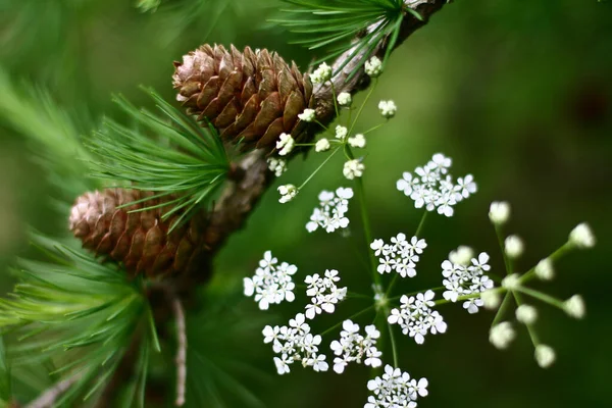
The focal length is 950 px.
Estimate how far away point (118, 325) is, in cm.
19.9
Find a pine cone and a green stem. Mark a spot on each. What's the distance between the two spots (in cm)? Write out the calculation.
Pine cone: pixel (244, 94), depth: about 18.4 cm
Green stem: pixel (366, 228), depth: about 19.2 cm
Gap in the image plane: about 3.6 cm
Depth gap = 19.2 - 18.4 = 0.8 cm
Distance = sqrt(gap in the image plane^2 + depth gap^2) = sqrt(3.6^2 + 0.8^2) = 3.7 cm
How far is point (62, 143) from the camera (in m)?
0.238
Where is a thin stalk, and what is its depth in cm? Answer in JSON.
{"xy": [416, 235], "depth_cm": 18.7}
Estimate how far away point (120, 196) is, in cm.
20.0
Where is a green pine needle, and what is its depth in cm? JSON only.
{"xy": [162, 158], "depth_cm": 19.5}
